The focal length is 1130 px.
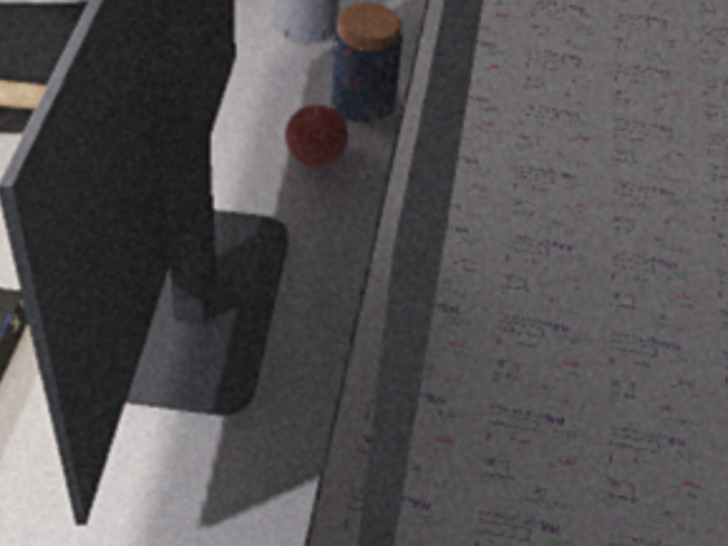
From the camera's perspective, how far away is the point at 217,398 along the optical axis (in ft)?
3.001

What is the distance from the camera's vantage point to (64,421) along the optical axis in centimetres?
67.5

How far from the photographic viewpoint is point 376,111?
3.760 ft

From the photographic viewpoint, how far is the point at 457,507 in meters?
1.558

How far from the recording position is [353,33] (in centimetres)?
108.2

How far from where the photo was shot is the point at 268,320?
970 mm
